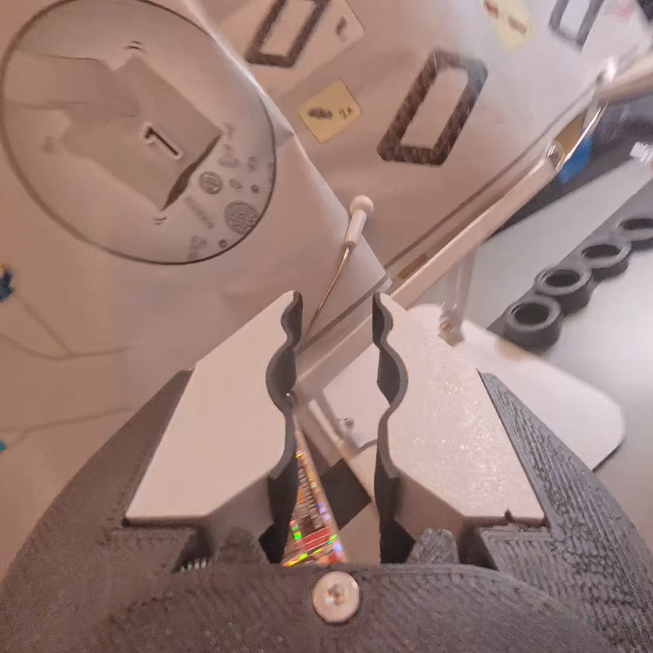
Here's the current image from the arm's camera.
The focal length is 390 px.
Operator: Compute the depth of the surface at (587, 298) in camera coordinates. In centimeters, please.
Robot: ~31.9 cm
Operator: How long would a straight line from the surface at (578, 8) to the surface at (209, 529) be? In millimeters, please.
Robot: ~319 mm
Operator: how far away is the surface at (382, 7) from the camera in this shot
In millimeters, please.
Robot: ~170 mm
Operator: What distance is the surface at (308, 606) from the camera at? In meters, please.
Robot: ~0.049 m
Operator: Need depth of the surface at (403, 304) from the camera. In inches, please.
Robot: ~7.0 in
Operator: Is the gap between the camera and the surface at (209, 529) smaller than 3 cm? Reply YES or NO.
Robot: NO
